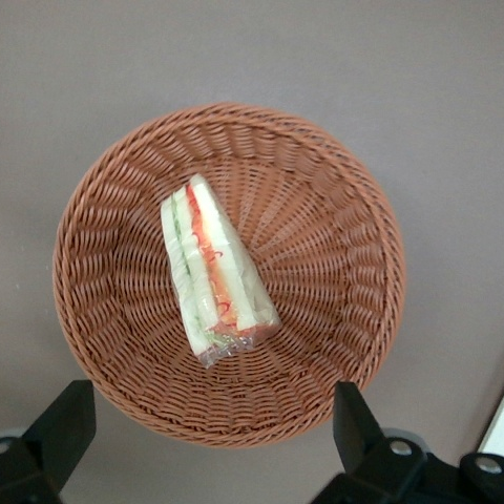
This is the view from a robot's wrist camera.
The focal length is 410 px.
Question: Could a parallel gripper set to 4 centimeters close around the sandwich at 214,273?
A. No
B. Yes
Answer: A

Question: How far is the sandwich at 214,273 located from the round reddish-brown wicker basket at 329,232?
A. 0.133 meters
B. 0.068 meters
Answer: A

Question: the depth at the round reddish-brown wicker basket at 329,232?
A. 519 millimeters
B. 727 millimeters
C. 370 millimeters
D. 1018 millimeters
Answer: C

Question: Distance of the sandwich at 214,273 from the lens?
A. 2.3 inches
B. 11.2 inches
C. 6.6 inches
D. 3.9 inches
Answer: B

